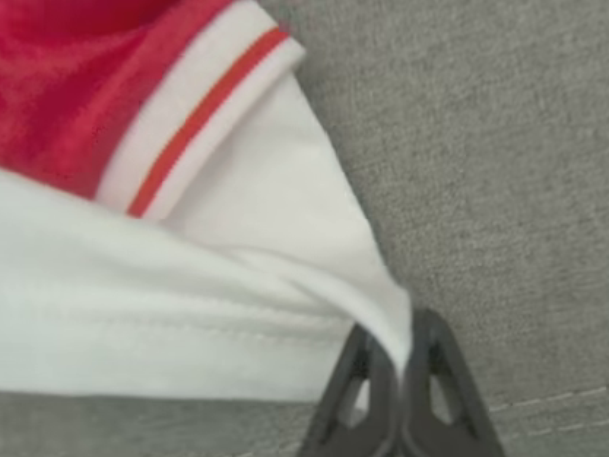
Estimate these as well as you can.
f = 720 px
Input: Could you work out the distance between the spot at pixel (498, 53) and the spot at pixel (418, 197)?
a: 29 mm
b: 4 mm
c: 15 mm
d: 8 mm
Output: a
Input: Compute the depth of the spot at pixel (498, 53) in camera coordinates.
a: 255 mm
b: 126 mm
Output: b
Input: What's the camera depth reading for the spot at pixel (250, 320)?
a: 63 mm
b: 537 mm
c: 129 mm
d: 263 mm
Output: c
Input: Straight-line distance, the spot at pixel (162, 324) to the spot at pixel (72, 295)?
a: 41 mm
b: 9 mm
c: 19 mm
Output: c
